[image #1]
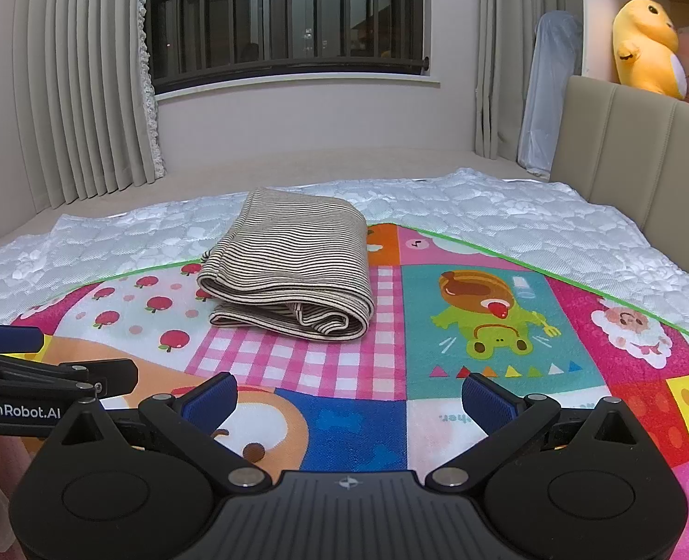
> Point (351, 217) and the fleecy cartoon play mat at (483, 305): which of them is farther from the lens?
point (351, 217)
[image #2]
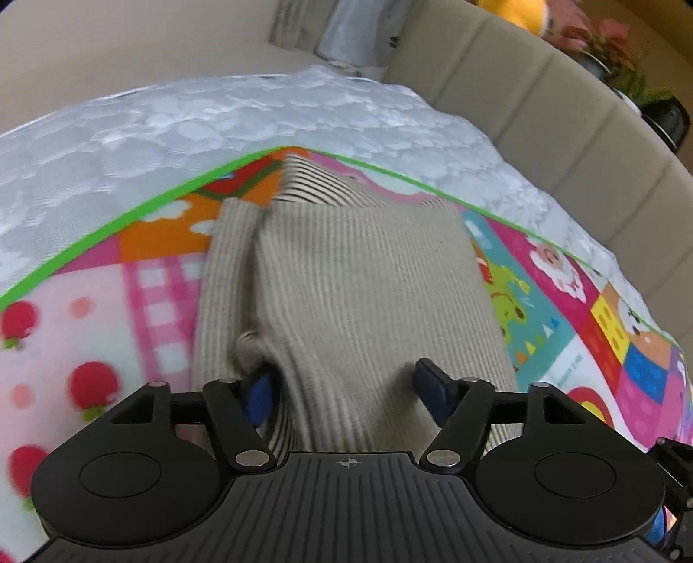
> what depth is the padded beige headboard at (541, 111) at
57.1 cm
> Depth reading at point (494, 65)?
58.4 cm
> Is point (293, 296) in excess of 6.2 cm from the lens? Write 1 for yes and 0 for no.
1
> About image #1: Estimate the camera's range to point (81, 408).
6.1 cm
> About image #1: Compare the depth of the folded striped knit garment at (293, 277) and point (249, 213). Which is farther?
point (249, 213)
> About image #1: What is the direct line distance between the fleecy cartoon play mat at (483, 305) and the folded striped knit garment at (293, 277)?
20.0 cm
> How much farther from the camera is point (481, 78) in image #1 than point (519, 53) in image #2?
81.1 cm
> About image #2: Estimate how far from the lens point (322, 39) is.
117.8 cm
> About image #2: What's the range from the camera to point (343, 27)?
110.5 cm
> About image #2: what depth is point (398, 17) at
109.5 cm
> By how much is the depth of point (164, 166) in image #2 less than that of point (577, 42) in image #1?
73.1 cm
